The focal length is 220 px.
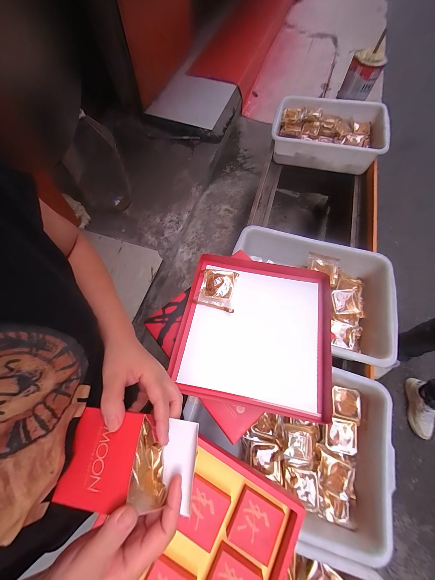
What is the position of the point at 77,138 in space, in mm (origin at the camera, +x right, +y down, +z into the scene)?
(-708, -769, 1114)

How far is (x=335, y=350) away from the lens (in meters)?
0.608

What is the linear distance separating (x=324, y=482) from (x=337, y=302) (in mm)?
490

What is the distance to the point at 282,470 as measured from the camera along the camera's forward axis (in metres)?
0.574

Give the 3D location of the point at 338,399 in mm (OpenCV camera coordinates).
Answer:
(348, 314, 632)

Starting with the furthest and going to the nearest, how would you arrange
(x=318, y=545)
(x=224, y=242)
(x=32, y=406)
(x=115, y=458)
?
1. (x=224, y=242)
2. (x=318, y=545)
3. (x=115, y=458)
4. (x=32, y=406)

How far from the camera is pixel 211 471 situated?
476 mm

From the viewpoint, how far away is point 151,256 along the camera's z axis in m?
1.164

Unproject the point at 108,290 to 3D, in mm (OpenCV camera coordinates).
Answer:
(-171, 1, 344)

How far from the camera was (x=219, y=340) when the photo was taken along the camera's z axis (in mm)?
687

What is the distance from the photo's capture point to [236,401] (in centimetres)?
48.7

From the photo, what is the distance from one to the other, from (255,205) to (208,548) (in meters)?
1.010

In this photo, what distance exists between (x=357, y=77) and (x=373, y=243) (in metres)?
1.890

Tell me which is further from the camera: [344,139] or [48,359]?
[344,139]

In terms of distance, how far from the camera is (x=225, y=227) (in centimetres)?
152.2

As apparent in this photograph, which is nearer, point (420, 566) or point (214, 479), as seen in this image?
point (214, 479)

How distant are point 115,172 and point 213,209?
662mm

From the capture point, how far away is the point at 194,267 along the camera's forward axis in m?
1.293

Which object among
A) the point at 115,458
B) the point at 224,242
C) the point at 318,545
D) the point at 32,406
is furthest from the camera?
the point at 224,242

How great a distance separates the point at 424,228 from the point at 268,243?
1417 millimetres

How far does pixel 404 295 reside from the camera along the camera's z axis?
144.3 cm

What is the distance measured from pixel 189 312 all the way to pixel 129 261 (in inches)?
28.02

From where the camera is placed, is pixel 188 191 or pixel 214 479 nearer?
pixel 214 479
